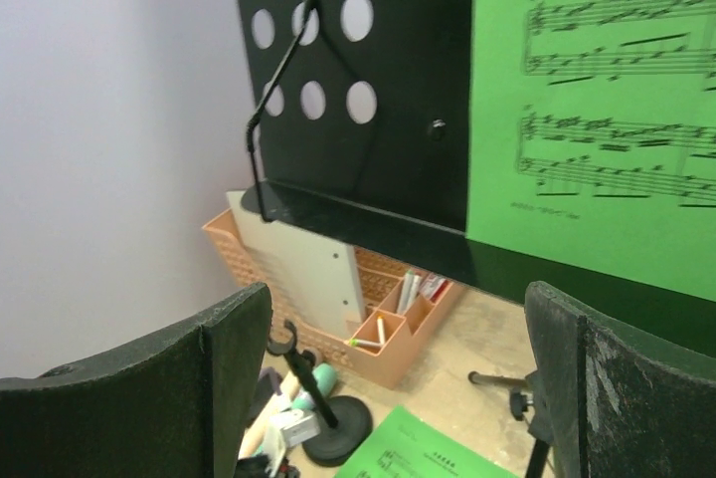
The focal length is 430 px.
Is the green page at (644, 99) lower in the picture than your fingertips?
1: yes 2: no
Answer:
2
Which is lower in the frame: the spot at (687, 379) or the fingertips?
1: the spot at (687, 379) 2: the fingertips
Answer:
1
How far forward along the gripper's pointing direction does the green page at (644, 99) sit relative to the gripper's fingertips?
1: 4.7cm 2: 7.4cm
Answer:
1
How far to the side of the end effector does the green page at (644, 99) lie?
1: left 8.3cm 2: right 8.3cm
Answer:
2
